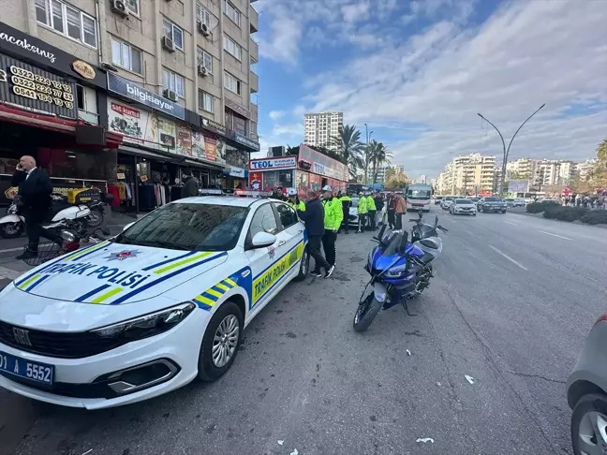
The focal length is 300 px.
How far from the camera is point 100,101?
1309cm

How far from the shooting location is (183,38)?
18.1 meters

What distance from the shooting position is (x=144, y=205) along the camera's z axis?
14742 millimetres

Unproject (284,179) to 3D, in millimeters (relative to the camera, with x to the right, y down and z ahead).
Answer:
(-1011, -2541, 15602)

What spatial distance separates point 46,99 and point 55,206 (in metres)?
4.72

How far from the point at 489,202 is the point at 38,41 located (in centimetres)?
3544

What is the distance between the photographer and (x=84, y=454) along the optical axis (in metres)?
1.93

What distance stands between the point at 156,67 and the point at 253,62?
13.9 m

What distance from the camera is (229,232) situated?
3348 millimetres

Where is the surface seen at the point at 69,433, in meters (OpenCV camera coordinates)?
(-1.65, 1.46, 2.09)

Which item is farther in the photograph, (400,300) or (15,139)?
(15,139)

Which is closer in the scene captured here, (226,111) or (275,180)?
(275,180)

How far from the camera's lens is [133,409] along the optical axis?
2.33 metres

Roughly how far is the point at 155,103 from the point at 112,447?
674 inches

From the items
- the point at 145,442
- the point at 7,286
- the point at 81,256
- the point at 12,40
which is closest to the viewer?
the point at 145,442

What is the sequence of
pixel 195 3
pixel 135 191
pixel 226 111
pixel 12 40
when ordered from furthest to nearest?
pixel 226 111
pixel 195 3
pixel 135 191
pixel 12 40

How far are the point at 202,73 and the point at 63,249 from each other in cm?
1879

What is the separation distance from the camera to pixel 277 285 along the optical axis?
4.19m

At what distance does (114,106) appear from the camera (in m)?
13.9

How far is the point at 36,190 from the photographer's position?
16.5 ft

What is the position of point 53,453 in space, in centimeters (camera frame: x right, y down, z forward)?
(-163, 148, 193)

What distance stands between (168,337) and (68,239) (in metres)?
2.86

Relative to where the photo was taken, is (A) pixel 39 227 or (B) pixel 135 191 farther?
(B) pixel 135 191
